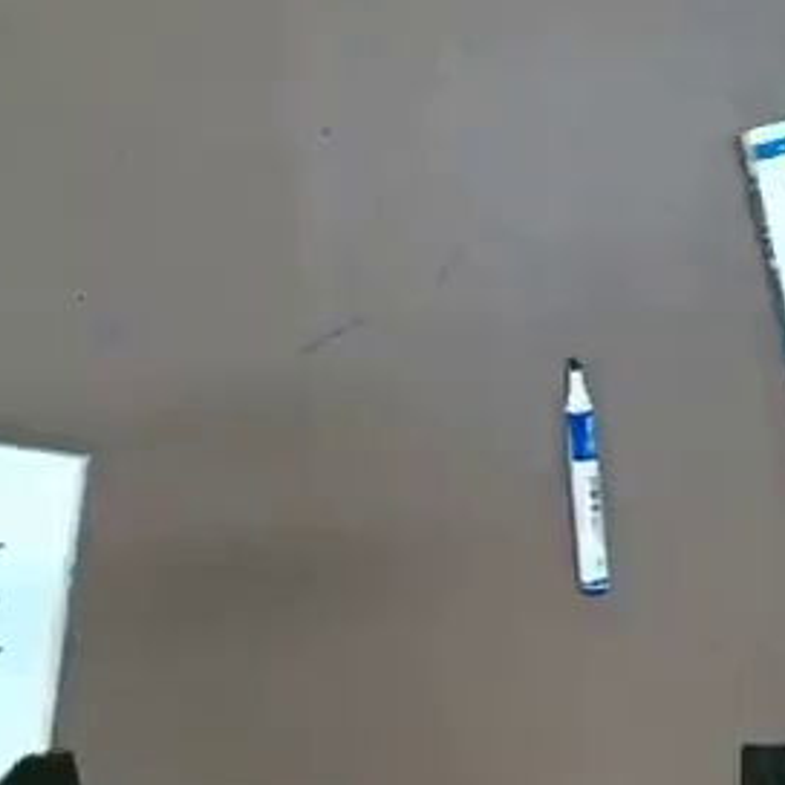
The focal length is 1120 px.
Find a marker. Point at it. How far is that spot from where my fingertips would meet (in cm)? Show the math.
Where the fingertips would meet: pixel (421, 754), depth ≈ 15.6 cm
Marker: pixel (587, 483), depth ≈ 63.7 cm
Ahead = object depth − fingertip depth = 63.7 − 15.6 = 48.1 cm
Right of the fingertips ≈ 6.8 cm
Down from the fingertips ≈ 1.4 cm
Straight-line distance = √(ahead² + right² + down²) = √(48.1² + 6.8² + 1.4²) = 48.6 cm
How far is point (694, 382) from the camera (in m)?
0.64
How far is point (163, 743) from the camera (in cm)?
64.1
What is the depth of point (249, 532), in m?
0.63
